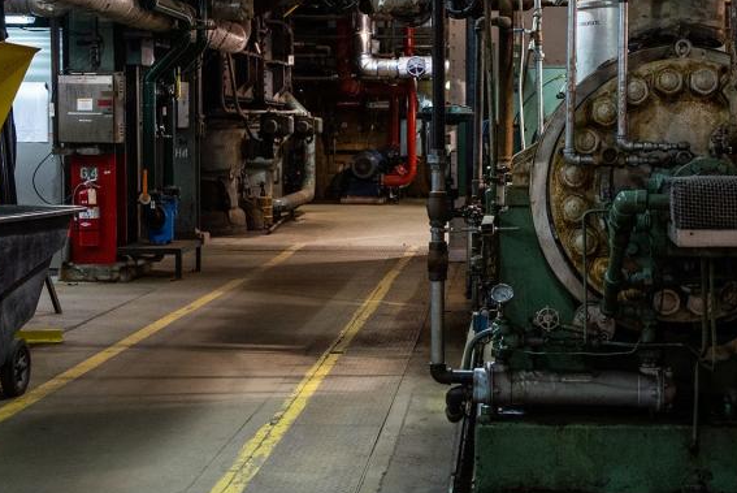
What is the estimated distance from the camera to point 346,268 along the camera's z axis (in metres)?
12.0

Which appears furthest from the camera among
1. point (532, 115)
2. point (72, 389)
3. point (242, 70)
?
point (242, 70)

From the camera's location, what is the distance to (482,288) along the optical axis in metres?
4.53

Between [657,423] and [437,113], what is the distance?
1.60 m

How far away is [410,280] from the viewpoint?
11061 millimetres

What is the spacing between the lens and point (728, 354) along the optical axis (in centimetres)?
402

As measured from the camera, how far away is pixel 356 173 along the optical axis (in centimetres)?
2104

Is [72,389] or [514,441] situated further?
[72,389]

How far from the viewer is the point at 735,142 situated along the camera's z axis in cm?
383

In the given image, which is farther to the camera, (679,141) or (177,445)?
(177,445)

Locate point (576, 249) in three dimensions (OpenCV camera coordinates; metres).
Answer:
(0.89, 0.01, 4.12)

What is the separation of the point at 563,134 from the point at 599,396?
1113 mm

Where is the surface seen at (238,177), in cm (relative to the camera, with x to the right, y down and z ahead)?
(-211, -113, 1606)

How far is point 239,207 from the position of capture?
53.0 feet

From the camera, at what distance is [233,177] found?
1572 cm

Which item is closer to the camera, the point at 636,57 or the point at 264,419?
the point at 636,57

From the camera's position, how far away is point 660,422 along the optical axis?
13.3ft

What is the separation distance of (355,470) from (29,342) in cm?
416

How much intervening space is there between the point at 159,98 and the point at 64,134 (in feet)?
7.44

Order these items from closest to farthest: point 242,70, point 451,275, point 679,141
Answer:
point 679,141 < point 451,275 < point 242,70

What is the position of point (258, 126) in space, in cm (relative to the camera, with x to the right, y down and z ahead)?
(-183, -200, 1630)

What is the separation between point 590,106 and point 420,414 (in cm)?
254

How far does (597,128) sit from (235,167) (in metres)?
12.1
